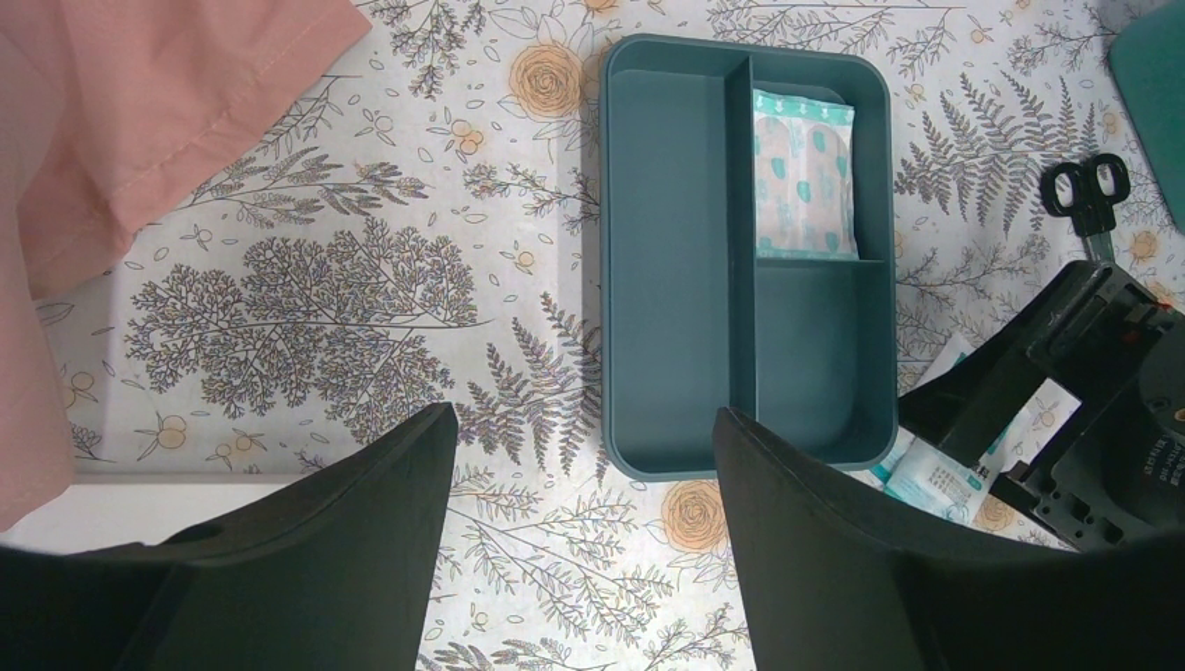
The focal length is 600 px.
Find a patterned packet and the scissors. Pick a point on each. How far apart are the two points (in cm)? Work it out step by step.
Patterned packet: pixel (800, 125), depth ≈ 32.7 cm
Scissors: pixel (1087, 210), depth ≈ 36.7 cm
Difference across the image ≈ 19.6 cm
Depth difference = 36.7 − 32.7 = 4.0 cm
Distance = √(difference across the image² + depth difference²) = √(19.6² + 4.0²) = 20.0 cm
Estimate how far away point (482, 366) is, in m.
0.30
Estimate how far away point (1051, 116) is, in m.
0.37
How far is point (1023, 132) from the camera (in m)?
0.36
